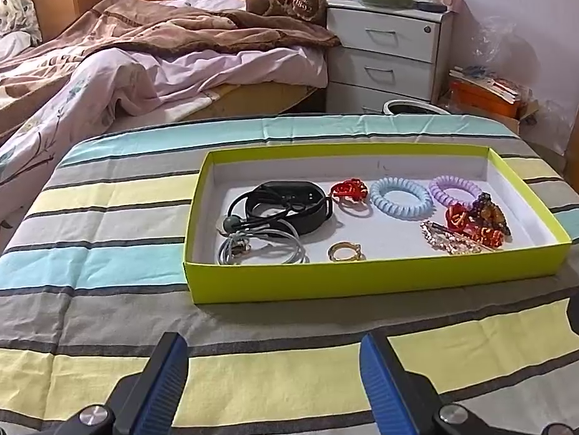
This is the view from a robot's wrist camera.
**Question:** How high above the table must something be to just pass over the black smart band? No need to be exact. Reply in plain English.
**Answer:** It reaches 2 cm.

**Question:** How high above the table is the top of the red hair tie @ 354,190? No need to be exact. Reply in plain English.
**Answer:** Its top is 2 cm up.

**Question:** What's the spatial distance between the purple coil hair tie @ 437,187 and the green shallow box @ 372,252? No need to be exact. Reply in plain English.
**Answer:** About 11 cm, straight-line.

